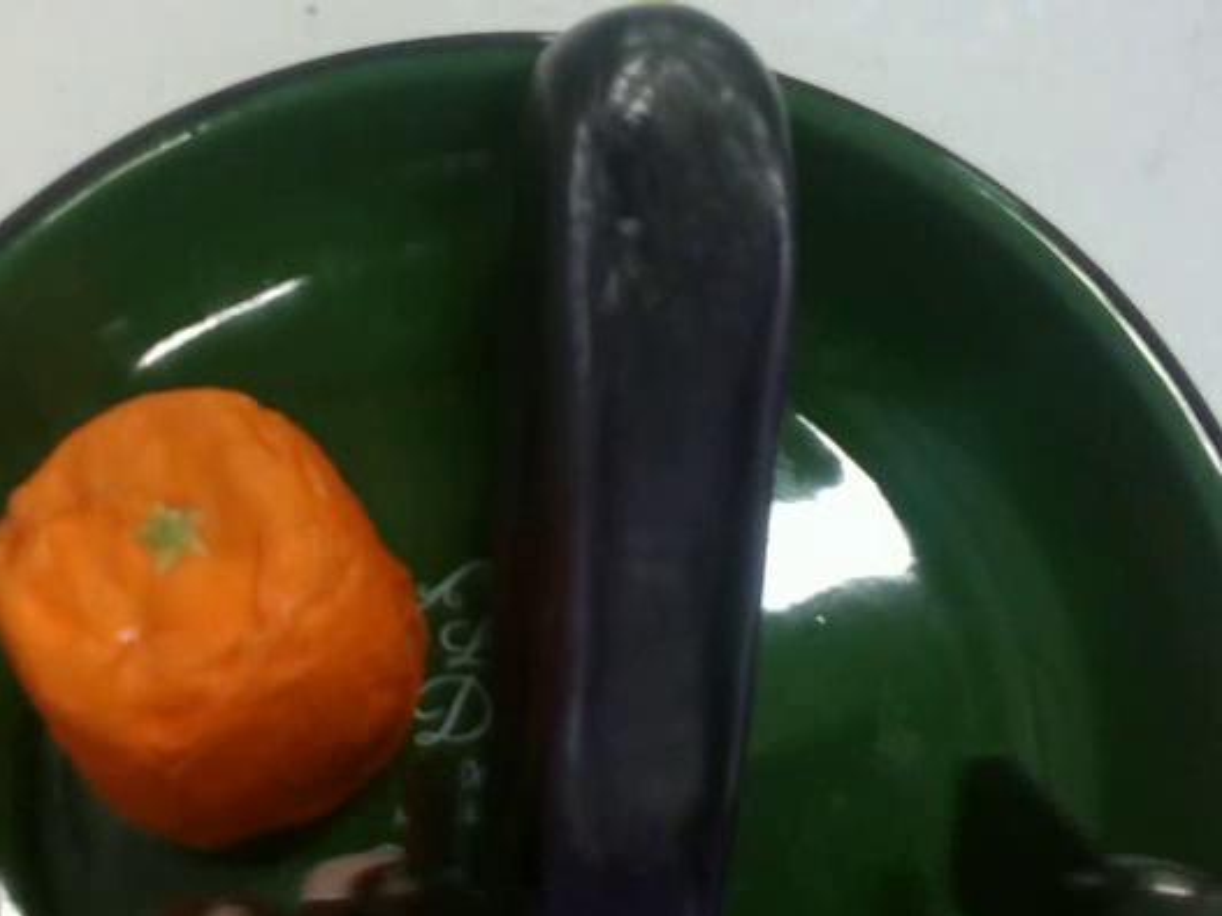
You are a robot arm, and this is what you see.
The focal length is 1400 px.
What does the orange at (200, 611) measure across? (Unit: centimeters) No need to be exact.

5 cm

From the camera's point of view, which is nearer: the dark purple eggplant at (648, 488) or the green plate at (991, 673)?

The dark purple eggplant

From this vantage point, how far off is the orange at (200, 611)? (Unit: centimeters) No need to be exact.

18 cm

